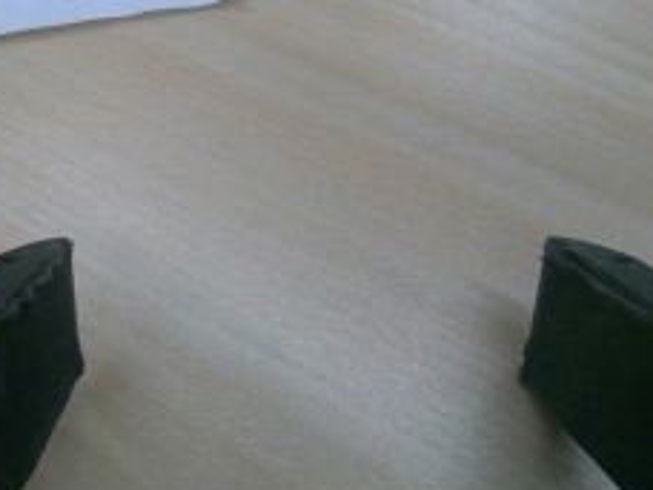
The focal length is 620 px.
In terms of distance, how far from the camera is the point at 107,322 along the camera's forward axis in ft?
0.357

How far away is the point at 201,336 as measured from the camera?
0.109 meters

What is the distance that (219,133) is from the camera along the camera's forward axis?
127 mm

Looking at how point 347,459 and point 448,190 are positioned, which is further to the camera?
point 448,190

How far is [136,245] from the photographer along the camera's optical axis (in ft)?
0.378

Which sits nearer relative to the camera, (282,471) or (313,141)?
(282,471)

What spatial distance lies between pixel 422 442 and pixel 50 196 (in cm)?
8.3

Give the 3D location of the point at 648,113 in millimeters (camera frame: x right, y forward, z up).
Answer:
(64, 134, 27)

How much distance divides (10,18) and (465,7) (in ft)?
0.343

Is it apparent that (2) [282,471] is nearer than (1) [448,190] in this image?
Yes

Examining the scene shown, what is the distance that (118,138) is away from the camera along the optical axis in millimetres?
125

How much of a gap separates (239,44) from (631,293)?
9.6 cm

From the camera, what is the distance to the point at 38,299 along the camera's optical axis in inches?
2.89

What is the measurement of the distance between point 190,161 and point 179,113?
0.013 m

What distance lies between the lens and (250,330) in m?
0.110

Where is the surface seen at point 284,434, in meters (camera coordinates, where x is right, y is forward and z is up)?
(-0.007, 0.103, -0.031)

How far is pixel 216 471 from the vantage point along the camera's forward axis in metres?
0.100

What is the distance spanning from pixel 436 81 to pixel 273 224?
0.158 ft

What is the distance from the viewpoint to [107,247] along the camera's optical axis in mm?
115

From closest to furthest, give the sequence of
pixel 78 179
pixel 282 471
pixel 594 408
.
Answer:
pixel 594 408, pixel 282 471, pixel 78 179

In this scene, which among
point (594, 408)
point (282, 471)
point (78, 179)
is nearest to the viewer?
point (594, 408)

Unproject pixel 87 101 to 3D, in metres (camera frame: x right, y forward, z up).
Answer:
(-0.052, 0.128, 0.031)

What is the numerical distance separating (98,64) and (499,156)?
0.287ft
